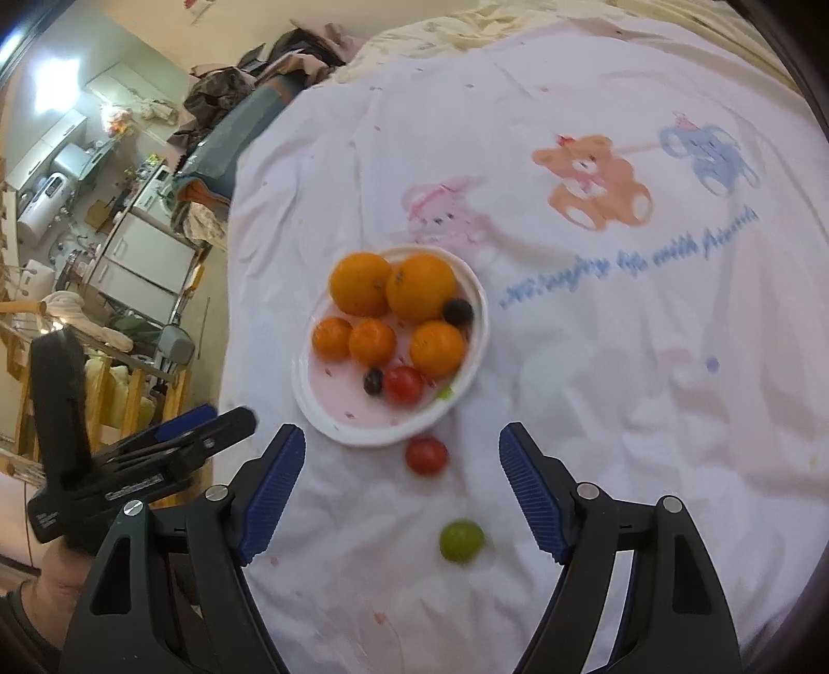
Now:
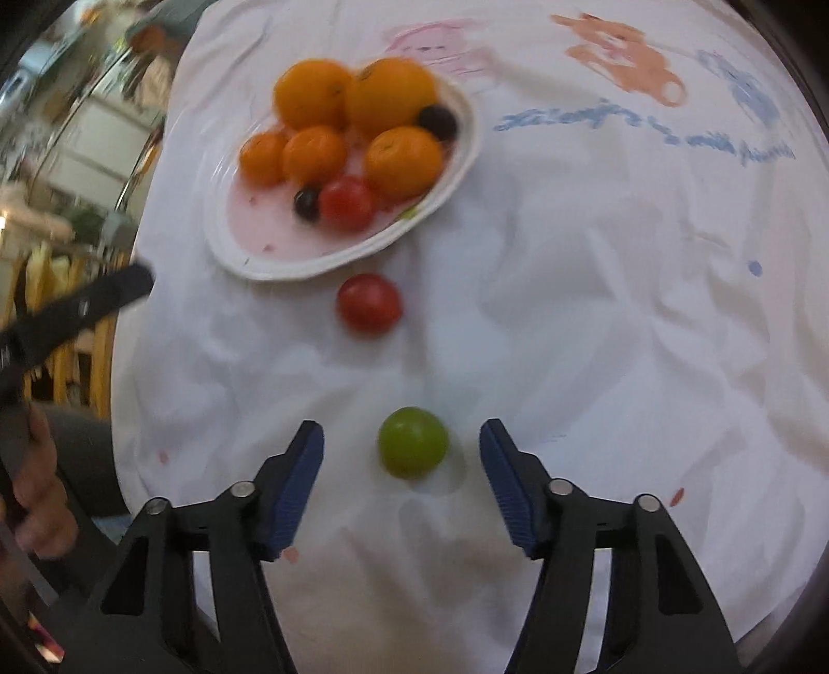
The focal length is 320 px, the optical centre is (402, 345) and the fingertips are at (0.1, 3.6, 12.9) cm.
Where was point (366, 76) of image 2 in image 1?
[401, 280]
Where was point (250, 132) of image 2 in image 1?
[314, 312]
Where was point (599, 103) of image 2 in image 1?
[575, 263]
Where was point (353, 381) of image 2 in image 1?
[419, 505]
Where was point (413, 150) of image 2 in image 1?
[444, 344]
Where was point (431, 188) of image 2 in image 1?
[459, 369]
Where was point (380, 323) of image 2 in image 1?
[434, 469]
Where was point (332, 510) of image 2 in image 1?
[411, 587]
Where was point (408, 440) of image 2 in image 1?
[457, 538]
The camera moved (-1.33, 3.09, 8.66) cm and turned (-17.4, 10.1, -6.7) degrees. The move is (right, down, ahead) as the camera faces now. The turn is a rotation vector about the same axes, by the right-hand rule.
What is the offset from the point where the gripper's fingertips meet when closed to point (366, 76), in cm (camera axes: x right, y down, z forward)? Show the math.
Same point in image 1: (401, 280)
Lens distortion: too large to triangulate
Depth by eye ≈ 14.0 cm
Right of the camera ≈ -2.1 cm
Down from the camera ≈ -16.0 cm
From the fingertips = (right, down, depth) − fingertips = (-2.1, -16.0, 14.0) − (0.1, 3.6, 12.9) = (-2.2, -19.6, 1.1) cm
Would the fingertips close on that exact spot? no
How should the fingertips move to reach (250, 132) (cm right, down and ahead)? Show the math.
Same point in image 1: (314, 312)
Lens distortion: too large to triangulate
Depth by eye ≈ 20.1 cm
Right of the camera ≈ -12.7 cm
Down from the camera ≈ -17.8 cm
From the fingertips = (right, down, depth) − fingertips = (-12.7, -17.8, 20.1) − (0.1, 3.6, 12.9) = (-12.8, -21.4, 7.2) cm
Would the fingertips close on that exact spot? no
